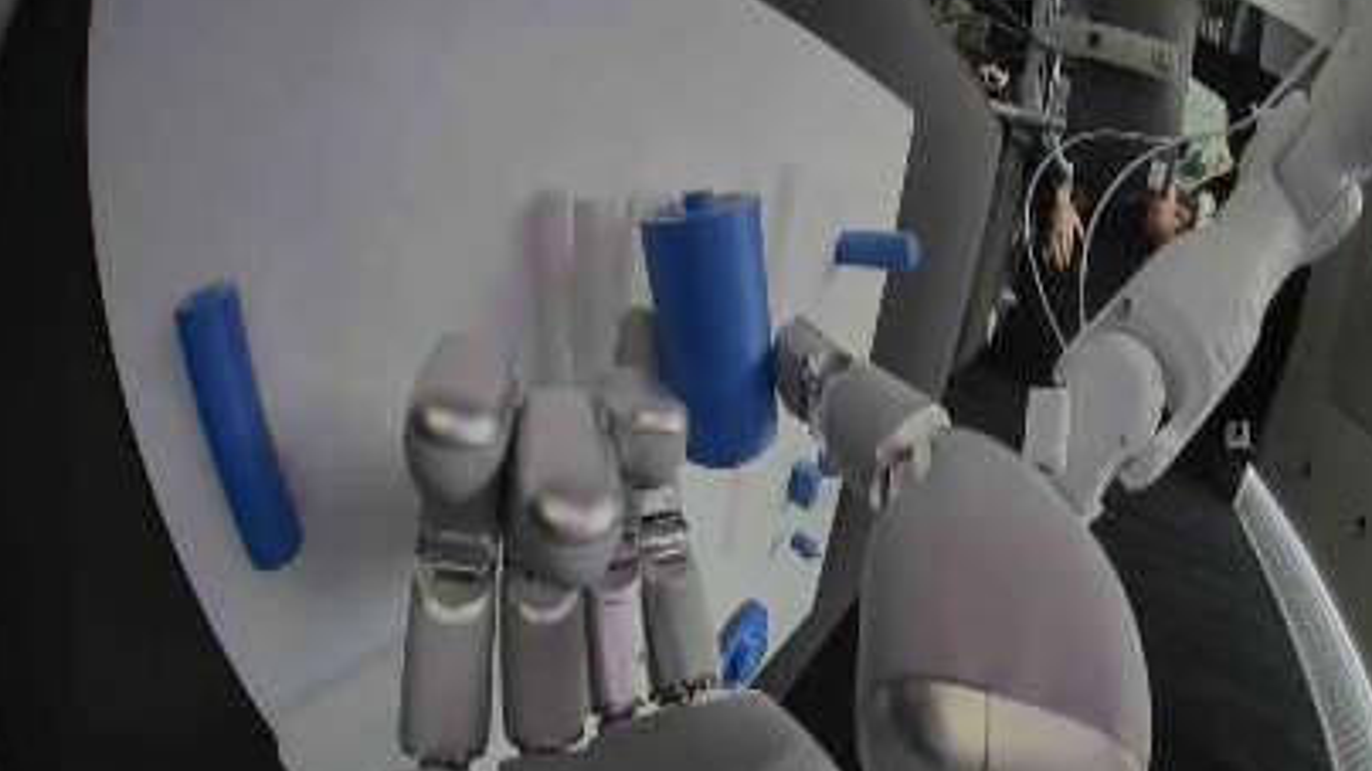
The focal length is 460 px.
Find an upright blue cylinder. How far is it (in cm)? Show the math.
Pixel: (714, 317)
Opposite edges: (658, 335), (770, 325)
Size in the image = sqrt((770 - 658)**2 + (335 - 325)**2) = 112 px
True size ~ 3.1 cm
Depth = focal length * true size / size in the image = 460 * 3.1 / 112 = 12.7 cm
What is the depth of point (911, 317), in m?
0.419
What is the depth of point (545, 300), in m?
0.127
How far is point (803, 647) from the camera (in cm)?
51.7
